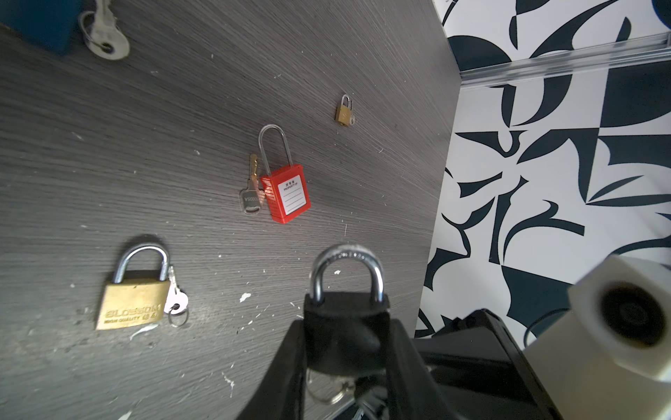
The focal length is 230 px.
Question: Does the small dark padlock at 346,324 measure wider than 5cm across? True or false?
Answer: False.

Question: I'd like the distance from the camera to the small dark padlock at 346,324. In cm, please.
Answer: 8.1cm.

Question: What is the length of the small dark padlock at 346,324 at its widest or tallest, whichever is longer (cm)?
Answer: 4.5cm.

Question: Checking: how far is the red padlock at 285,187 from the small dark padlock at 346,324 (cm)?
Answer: 16.3cm.

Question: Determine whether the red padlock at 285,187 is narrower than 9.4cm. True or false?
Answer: True.

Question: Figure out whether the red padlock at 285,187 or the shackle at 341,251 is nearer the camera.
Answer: The shackle.

